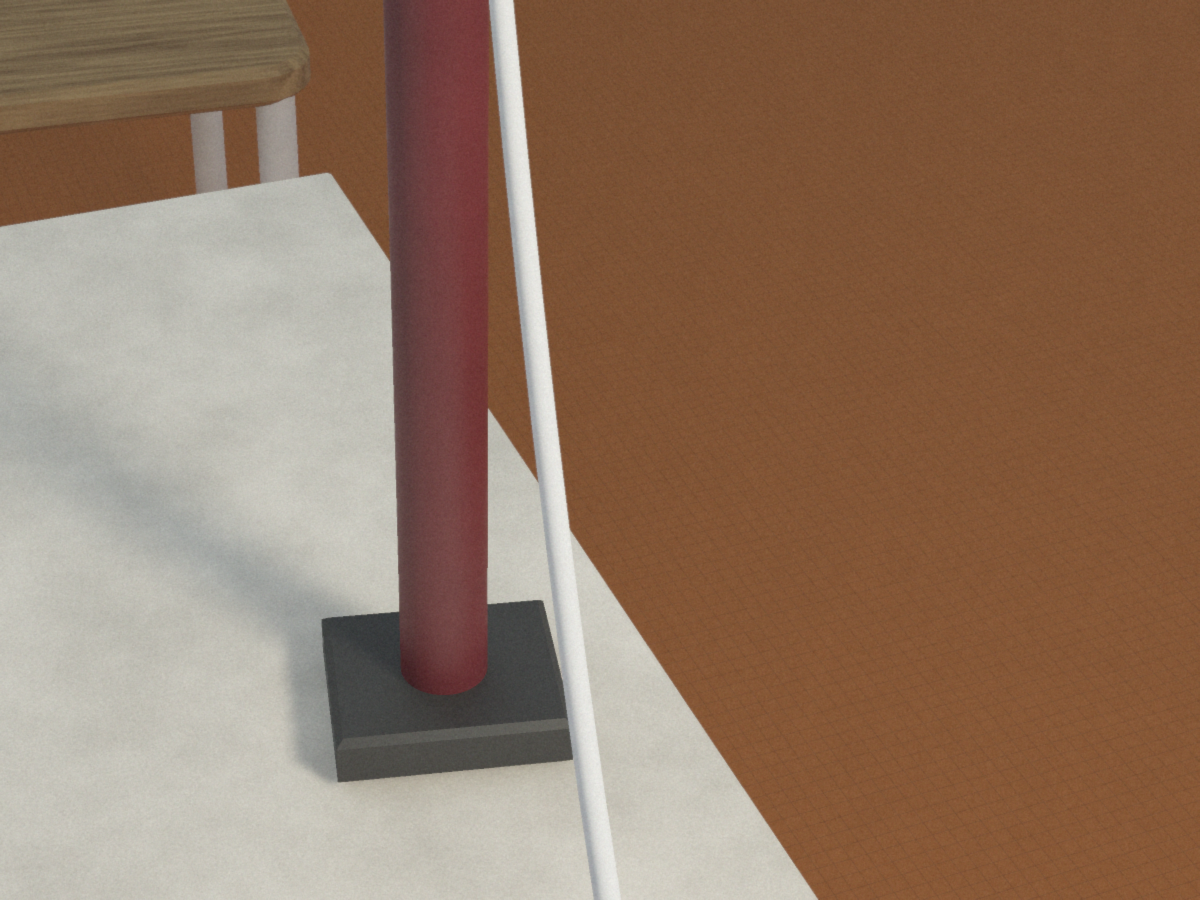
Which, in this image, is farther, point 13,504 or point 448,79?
point 13,504

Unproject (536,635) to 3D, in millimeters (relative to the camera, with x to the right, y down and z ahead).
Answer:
(-17, 50, 613)

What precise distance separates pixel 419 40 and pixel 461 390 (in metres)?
0.091

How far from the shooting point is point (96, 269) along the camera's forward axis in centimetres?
79.3

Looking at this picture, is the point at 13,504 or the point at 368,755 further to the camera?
the point at 13,504

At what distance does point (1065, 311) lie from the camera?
7.339 feet

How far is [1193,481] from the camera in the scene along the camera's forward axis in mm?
2005

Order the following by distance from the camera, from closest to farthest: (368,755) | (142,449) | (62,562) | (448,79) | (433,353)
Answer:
(448,79), (433,353), (368,755), (62,562), (142,449)

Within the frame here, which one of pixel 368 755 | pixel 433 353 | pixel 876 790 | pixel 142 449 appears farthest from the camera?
pixel 876 790

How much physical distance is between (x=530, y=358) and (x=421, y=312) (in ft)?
0.519

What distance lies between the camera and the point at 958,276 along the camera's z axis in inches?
90.02

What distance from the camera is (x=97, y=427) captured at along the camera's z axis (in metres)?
0.714

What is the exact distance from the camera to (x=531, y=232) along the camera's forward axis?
1.233 feet

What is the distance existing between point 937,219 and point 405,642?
6.110 ft

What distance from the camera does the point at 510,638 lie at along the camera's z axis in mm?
611

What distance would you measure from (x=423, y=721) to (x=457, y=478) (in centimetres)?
7.0

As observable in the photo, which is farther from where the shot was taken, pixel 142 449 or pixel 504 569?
pixel 142 449

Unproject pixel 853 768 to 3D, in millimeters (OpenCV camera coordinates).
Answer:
(189, 237, 1688)

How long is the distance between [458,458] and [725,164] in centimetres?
195.2

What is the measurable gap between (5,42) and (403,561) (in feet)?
3.741

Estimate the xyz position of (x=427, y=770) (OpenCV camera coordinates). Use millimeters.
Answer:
(-44, 83, 585)

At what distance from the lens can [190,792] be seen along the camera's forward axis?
58.1 centimetres

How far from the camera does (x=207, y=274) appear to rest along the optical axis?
0.793 meters
